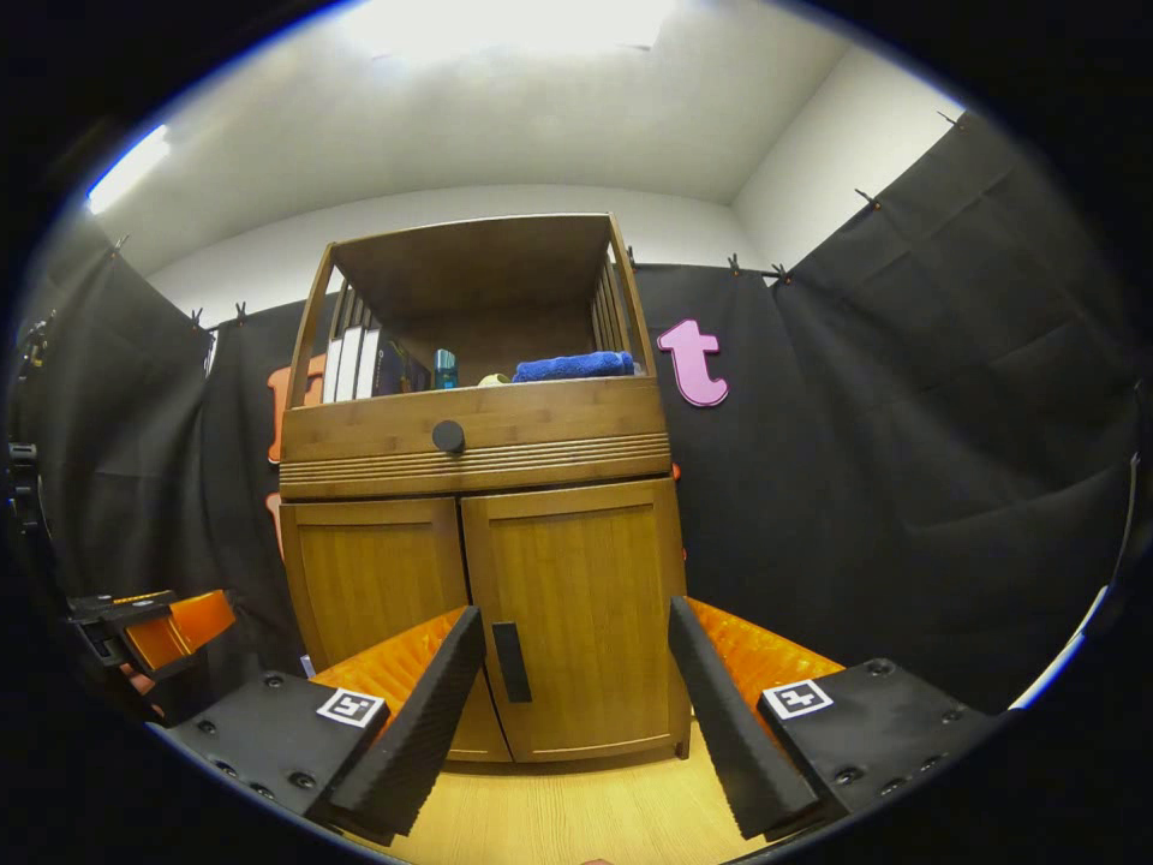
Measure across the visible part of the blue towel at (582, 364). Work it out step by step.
Actual size ≈ 18.7 cm
Edges: (516, 370), (634, 361)
Size in the image = √((634 - 516)² + (370 - 361)²) = 118 px
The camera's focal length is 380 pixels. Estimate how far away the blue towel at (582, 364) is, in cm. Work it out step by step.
Distance = focal length × actual size / size in the image = 380 × 18.7 / 118 = 60.2 cm
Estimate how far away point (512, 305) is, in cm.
97.3
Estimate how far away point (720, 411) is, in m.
1.071
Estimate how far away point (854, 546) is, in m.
0.804
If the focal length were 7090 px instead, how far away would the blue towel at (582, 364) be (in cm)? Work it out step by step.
Distance = focal length × actual size / size in the image = 7090 × 18.7 / 118 = 1123.6 cm
